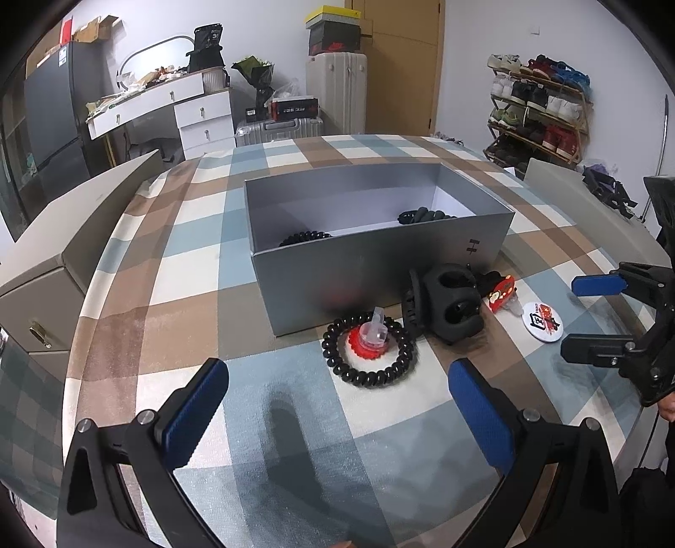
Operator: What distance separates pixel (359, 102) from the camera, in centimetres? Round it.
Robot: 130 centimetres
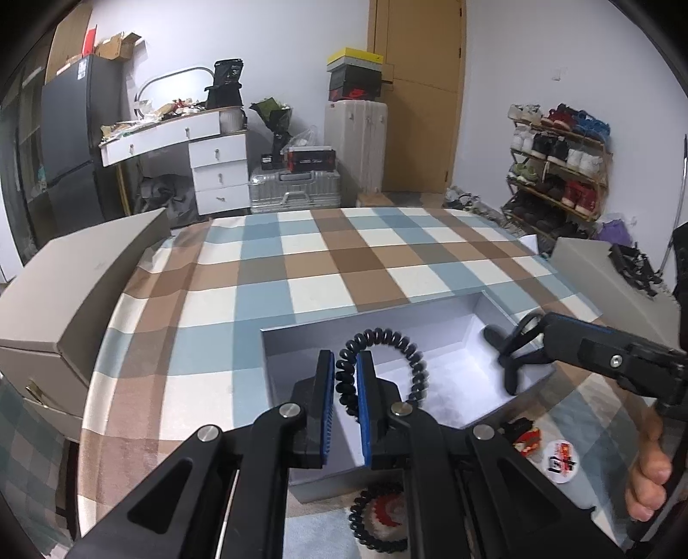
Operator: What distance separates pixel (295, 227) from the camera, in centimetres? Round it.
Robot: 44 centimetres
